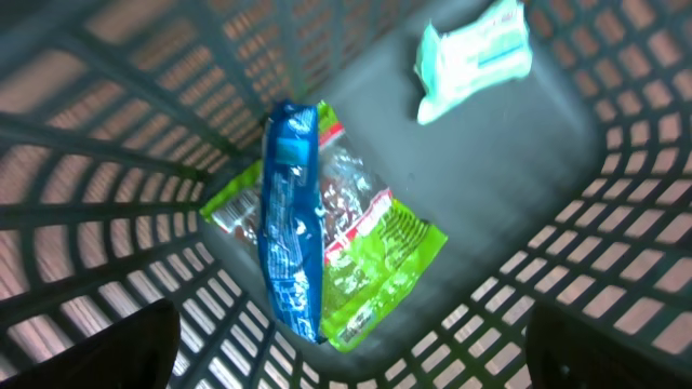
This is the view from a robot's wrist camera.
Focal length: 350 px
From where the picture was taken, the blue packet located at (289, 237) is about twenty-six centimetres away.
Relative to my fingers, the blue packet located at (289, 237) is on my left.
